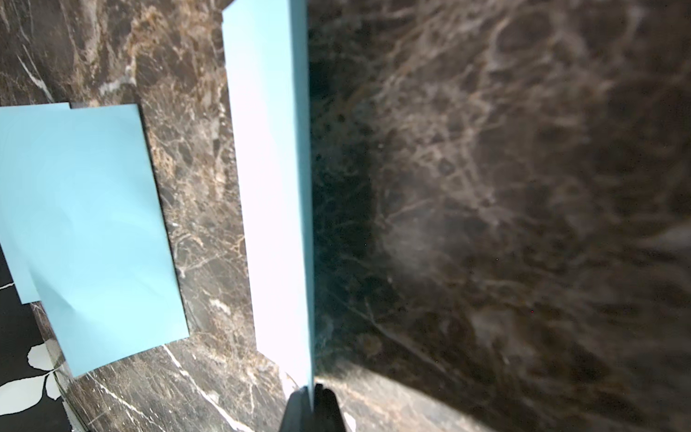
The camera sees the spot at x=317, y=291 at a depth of 106 millimetres.
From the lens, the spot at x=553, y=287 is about 70 millimetres away.
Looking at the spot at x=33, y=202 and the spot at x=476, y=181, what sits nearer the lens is the spot at x=476, y=181.
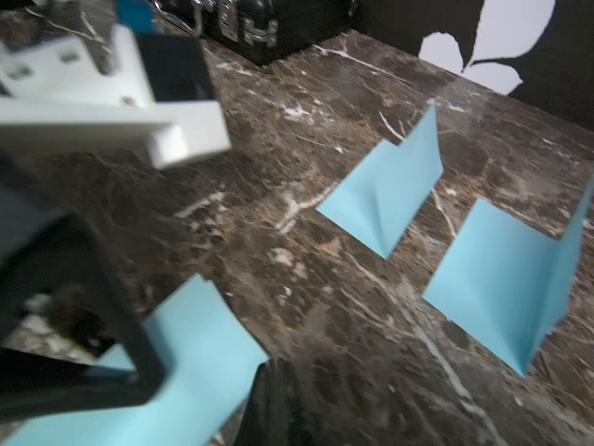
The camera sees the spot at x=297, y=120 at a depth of 255 millimetres.
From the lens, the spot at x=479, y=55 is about 374 millimetres away.
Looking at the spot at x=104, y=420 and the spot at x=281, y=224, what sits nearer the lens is the spot at x=104, y=420.
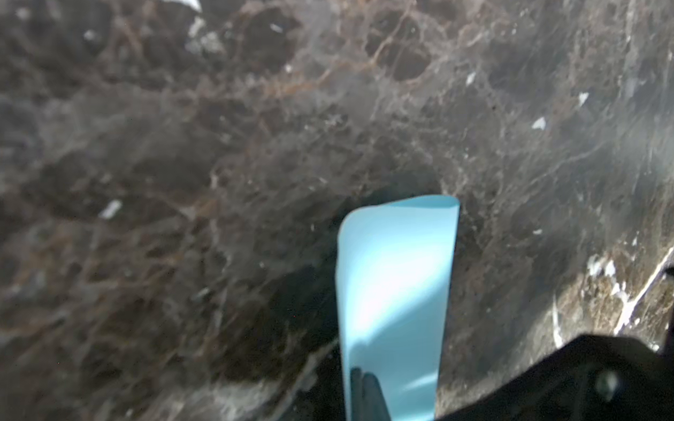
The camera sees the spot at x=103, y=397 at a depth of 71 millimetres.
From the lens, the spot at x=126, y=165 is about 62 millimetres away.
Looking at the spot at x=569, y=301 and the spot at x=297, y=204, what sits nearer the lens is the spot at x=297, y=204.
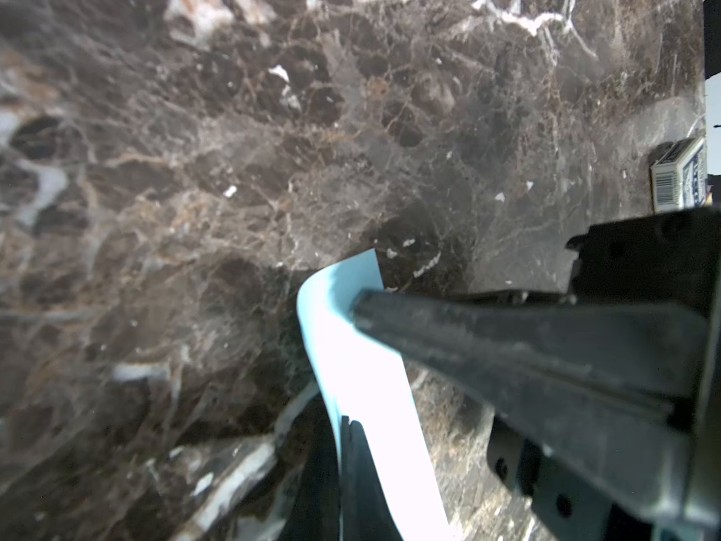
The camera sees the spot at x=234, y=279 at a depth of 79 millimetres.
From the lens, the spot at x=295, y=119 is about 87 millimetres away.
